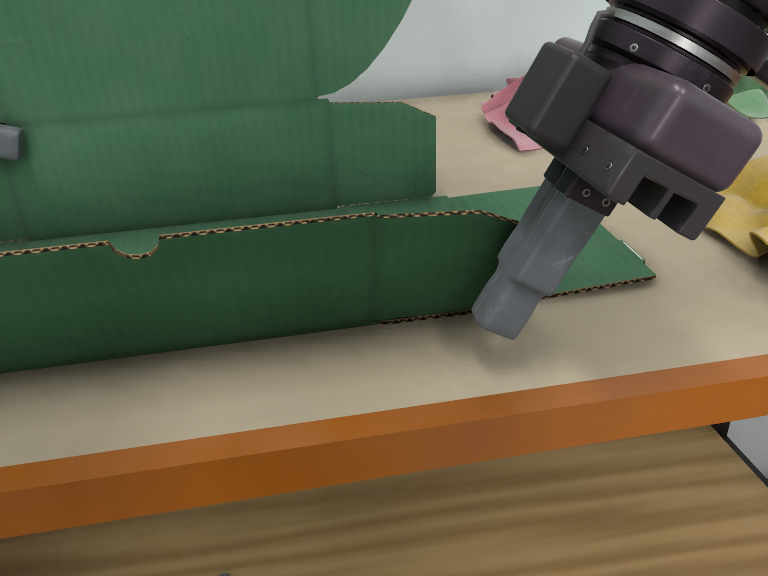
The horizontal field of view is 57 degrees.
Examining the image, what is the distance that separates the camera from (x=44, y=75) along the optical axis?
1.477ft

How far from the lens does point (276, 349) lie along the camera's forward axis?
1.236 feet

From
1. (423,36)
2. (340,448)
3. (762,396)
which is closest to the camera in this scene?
(340,448)

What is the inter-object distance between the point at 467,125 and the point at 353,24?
0.288 meters

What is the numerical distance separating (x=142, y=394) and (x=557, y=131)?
23.0 centimetres

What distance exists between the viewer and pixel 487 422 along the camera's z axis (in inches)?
12.61

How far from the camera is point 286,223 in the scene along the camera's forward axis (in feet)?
1.067

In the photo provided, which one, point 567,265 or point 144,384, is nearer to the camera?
point 567,265

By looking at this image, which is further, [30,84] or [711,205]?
[30,84]

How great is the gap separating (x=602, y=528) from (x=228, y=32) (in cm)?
81.6

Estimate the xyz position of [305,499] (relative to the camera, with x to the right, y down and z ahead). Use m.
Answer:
(-0.116, 0.311, 1.034)

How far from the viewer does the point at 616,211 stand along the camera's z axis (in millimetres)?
522

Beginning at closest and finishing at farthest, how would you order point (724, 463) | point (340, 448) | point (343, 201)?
point (340, 448) < point (343, 201) < point (724, 463)

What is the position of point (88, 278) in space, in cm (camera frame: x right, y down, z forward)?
(-13.7, -0.4, 32.6)

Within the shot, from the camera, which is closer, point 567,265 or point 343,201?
point 567,265

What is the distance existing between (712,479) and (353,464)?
0.899 metres

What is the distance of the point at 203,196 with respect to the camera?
0.507m

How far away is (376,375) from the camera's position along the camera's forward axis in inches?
13.87

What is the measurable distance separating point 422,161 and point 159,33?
200 mm

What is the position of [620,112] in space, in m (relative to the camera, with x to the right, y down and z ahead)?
(0.090, -0.067, 0.267)

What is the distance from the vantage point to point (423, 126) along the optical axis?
0.511 metres

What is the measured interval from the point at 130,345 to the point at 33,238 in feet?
0.618

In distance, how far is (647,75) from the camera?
0.855 ft
